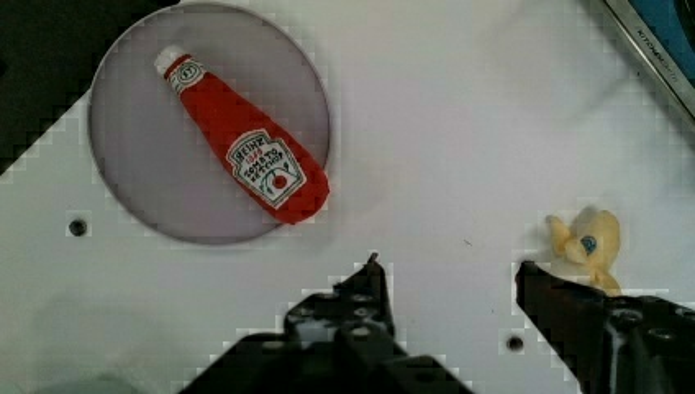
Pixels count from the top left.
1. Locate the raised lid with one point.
I can't see the raised lid here.
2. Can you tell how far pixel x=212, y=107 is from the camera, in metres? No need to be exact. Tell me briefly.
Close to 0.45 m.
